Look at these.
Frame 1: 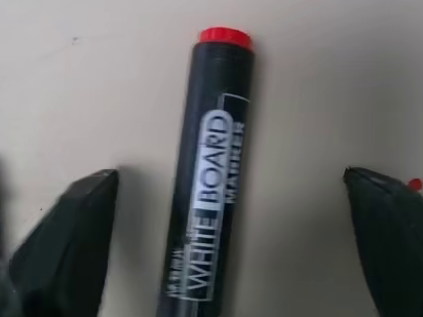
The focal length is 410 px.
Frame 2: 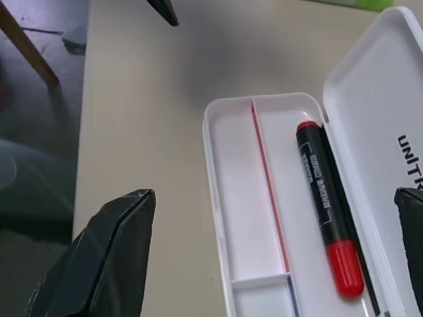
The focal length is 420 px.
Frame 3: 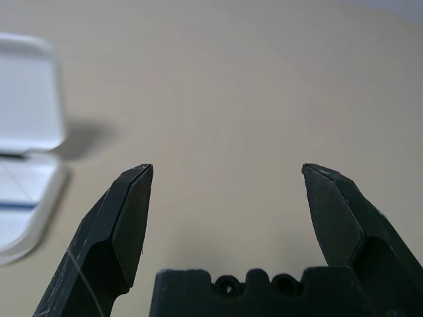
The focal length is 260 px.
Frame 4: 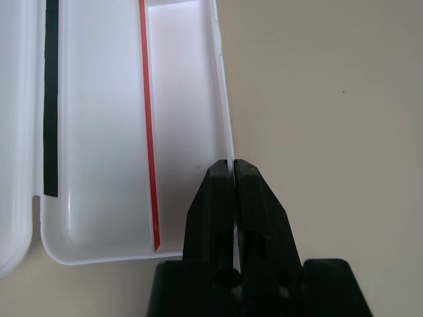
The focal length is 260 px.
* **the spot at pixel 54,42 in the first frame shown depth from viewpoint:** 12 centimetres
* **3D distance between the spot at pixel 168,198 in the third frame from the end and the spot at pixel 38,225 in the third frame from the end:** 25 centimetres
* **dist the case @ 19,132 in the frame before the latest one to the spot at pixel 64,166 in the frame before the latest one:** 5 centimetres
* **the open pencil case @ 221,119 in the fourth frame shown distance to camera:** 13 centimetres
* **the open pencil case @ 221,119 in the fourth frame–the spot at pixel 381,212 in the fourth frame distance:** 9 centimetres
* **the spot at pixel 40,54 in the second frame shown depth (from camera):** 134 centimetres
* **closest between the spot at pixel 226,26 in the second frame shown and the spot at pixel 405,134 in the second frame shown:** the spot at pixel 405,134 in the second frame shown
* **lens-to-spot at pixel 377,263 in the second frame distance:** 23 centimetres
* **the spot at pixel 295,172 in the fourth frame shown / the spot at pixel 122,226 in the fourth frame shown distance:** 8 centimetres
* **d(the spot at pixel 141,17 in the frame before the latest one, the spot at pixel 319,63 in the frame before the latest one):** 33 centimetres
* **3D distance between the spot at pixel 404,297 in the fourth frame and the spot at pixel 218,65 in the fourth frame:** 14 centimetres
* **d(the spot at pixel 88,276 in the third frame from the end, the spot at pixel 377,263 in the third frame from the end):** 20 centimetres
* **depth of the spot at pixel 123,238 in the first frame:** 12 centimetres
